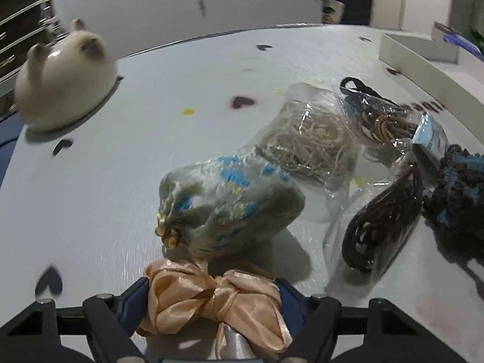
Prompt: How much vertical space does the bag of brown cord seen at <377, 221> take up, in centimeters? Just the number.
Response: 4.1

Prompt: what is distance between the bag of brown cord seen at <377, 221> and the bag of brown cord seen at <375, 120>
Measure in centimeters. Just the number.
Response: 11.2

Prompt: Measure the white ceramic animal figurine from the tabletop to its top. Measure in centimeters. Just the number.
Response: 10.8

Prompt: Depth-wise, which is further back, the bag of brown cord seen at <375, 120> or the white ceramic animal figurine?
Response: white ceramic animal figurine

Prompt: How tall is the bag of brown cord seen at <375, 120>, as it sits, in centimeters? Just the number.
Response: 4.2

